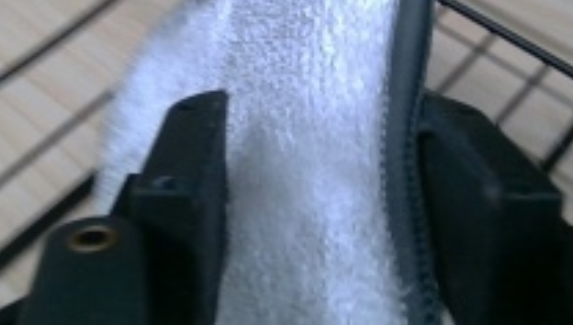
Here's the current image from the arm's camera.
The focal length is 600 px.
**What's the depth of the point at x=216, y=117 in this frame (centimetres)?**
9.2 centimetres

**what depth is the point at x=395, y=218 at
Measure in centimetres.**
8.7 centimetres

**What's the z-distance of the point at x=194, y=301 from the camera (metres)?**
0.077 metres

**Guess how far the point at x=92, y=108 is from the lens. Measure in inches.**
8.4 inches

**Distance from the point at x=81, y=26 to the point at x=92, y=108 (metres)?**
0.042 metres

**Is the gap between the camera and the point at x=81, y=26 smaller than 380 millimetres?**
yes

